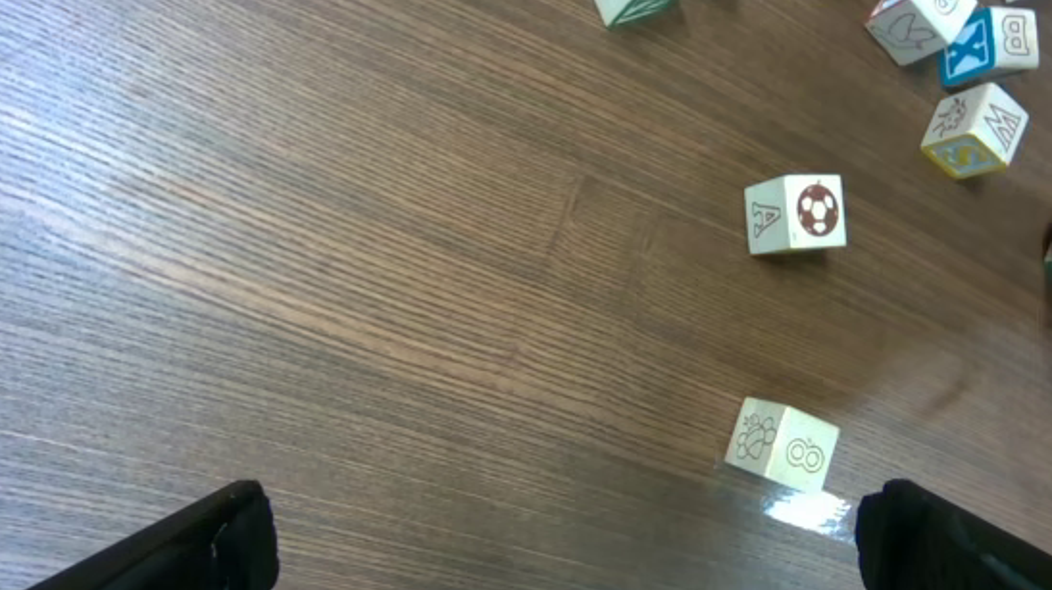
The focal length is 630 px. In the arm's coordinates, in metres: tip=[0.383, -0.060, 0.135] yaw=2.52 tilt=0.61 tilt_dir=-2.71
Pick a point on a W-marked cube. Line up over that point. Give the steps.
W-marked cube: pixel (979, 125)
Spot straight below the gripper: (443, 405)
Error right in the picture ≈ 0.241 m
Error up in the picture ≈ 0.129 m
Picture right, in the arm's axes = (cos(yaw), sin(yaw)) = (cos(2.52), sin(2.52)) = (-0.813, 0.582)
Picture up, in the arm's axes = (-sin(yaw), cos(yaw)) = (-0.582, -0.813)
Move = error right × picture right + error up × picture up = 0.241 × (-0.813, 0.582) + 0.129 × (-0.582, -0.813) = (-0.271, 0.035) m
Target = tip + move = (0.383, -0.060) + (-0.271, 0.035) = (0.112, -0.025) m
Distance to move = √((-0.271)² + 0.035²) = 0.273 m
Lined up already (within 0.02 m)? 0.273 ≥ 0.02, so no
